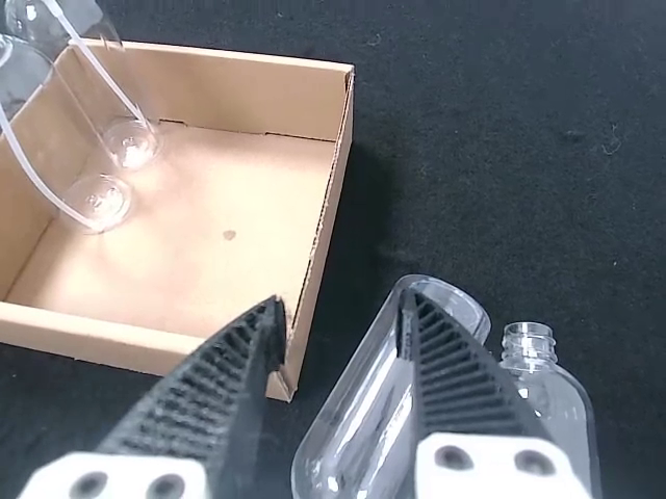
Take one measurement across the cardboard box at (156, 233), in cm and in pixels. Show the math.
Actual span ≈ 15.0 cm
Opposite edges: (130, 369), (193, 49)
Span in the image = √((193 - 130)² + (369 - 49)²) = 326 px
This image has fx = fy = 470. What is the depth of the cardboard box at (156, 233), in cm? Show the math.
Depth = focal length × actual span / span in the image = 470 × 15.0 / 326 = 21.6 cm
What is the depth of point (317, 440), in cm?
18.0
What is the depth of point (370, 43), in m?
0.31
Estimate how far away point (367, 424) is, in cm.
17.9
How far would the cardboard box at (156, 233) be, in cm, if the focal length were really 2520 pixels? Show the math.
Depth = focal length × actual span / span in the image = 2520 × 15.0 / 326 = 116.0 cm
